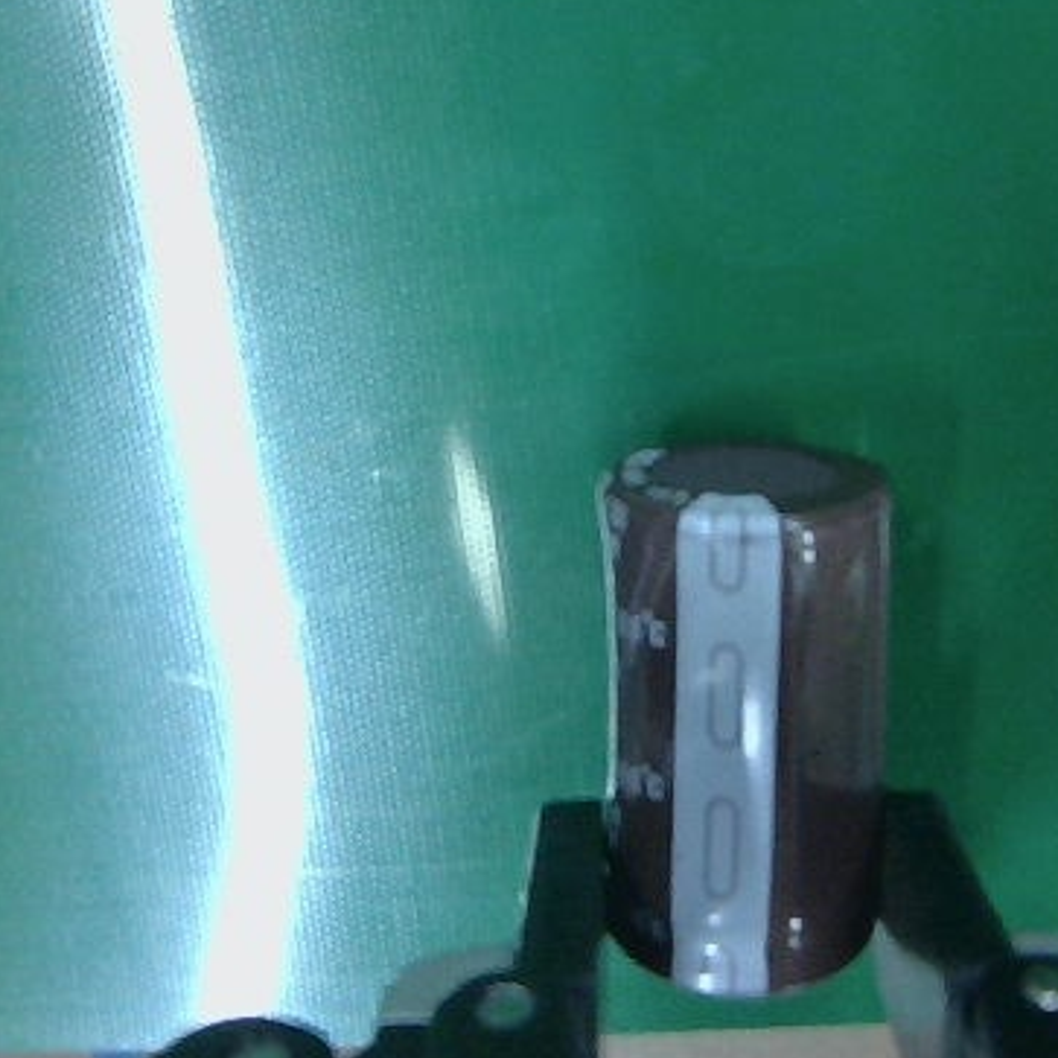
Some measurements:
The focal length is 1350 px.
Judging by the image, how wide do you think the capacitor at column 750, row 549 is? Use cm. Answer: 2.8 cm
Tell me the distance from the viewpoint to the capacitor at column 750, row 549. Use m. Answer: 0.131 m
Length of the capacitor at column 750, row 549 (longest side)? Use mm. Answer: 56 mm
